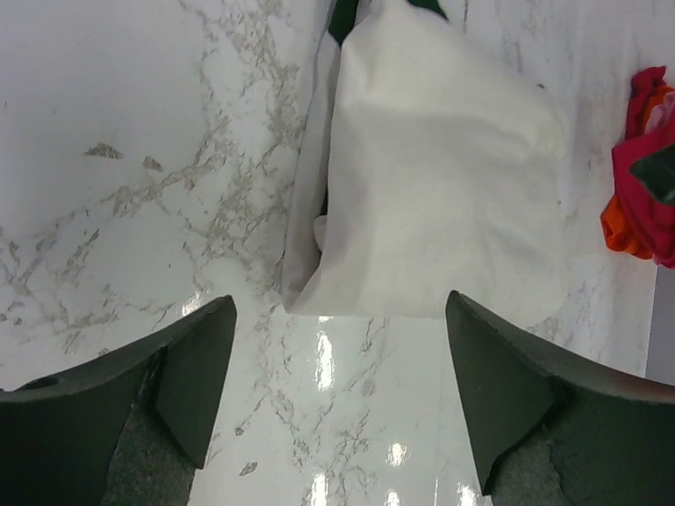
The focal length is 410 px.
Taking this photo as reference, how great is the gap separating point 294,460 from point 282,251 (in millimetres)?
131

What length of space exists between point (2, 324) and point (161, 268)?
6.3cm

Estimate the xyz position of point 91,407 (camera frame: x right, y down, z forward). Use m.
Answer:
(-0.041, 0.025, 0.067)

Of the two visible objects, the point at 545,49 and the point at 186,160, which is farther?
the point at 545,49

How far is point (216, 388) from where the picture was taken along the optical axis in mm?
128

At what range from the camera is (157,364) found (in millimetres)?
90

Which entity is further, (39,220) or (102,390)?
(39,220)

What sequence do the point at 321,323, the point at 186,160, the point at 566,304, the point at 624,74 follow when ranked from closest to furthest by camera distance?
the point at 186,160 → the point at 321,323 → the point at 566,304 → the point at 624,74

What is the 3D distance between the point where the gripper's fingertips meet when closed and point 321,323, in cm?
11.1

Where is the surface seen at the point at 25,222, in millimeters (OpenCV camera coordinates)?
(-127, -13, 163)

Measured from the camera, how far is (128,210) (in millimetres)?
185

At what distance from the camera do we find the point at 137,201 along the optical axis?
188 millimetres

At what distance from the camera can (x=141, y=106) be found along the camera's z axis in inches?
7.28

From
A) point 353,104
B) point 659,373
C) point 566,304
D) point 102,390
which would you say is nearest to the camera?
point 102,390

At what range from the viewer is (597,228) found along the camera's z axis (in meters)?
0.491

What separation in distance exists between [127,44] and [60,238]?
0.291ft

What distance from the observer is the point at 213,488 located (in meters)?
0.223

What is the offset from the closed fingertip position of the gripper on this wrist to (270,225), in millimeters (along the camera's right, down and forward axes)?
(-39, -35, 80)

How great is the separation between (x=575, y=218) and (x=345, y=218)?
13.95 inches

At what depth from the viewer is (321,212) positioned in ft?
0.802

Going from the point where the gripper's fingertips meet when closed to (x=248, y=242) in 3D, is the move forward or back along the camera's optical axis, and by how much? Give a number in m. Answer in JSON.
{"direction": "forward", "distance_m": 0.073}

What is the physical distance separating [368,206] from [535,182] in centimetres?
17.7

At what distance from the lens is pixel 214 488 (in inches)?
8.81

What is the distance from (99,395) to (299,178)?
182mm

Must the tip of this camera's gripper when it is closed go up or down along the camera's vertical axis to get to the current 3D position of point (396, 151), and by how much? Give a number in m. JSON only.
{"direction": "up", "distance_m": 0.074}

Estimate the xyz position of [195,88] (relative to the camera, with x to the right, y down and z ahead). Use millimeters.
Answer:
(-72, -81, 198)
